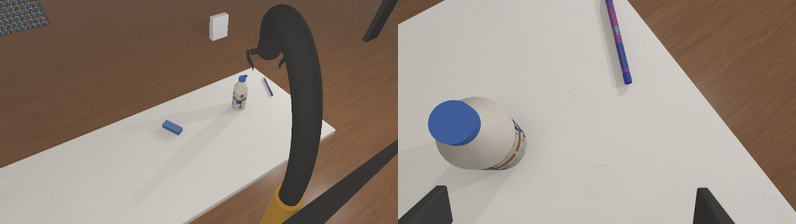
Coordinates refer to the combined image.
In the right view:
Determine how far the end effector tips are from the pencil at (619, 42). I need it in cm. approx. 31.4 cm
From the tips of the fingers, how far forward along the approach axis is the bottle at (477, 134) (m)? approx. 0.101 m
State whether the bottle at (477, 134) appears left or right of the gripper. left
